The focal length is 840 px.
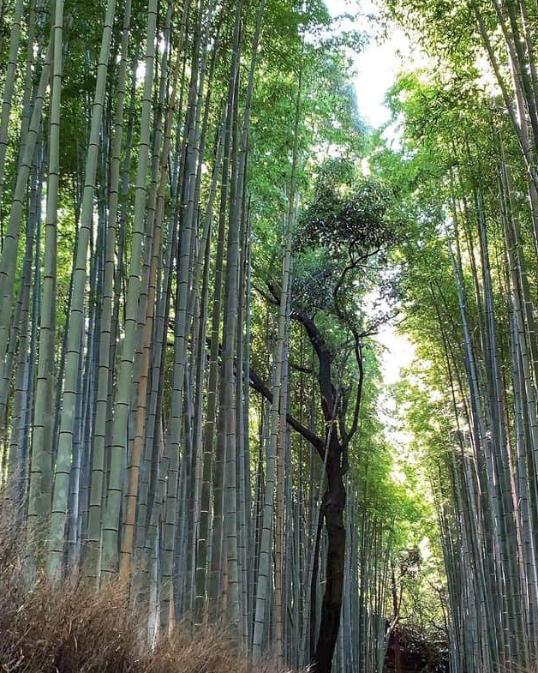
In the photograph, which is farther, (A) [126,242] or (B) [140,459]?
(A) [126,242]

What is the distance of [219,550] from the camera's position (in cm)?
596

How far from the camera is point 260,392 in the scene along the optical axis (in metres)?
10.0

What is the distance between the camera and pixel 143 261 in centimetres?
425

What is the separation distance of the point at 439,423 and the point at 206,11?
29.1 feet

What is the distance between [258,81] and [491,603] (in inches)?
287

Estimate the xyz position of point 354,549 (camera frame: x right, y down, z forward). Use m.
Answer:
(1.36, 3.42, 13.47)

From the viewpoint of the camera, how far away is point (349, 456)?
1298cm

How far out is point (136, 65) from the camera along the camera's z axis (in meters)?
5.81

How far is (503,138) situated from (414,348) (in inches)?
248

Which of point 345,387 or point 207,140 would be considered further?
point 345,387

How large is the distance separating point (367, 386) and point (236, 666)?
29.2 ft

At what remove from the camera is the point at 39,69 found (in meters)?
4.67

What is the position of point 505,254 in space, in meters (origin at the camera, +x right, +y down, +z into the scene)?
(2.09, -0.72, 7.52)

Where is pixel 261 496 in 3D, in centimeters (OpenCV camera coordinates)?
(-8, 180, 944)

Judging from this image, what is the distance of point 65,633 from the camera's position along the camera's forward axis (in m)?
2.62

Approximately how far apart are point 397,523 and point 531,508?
438 inches

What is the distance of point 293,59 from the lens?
297 inches

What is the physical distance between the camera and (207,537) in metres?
6.58

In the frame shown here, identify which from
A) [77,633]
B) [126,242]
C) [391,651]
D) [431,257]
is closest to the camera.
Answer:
[77,633]

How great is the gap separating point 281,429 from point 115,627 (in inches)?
213

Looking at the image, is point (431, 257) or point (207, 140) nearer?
point (207, 140)

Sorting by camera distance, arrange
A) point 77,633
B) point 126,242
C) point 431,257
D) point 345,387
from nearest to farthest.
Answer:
point 77,633
point 126,242
point 431,257
point 345,387
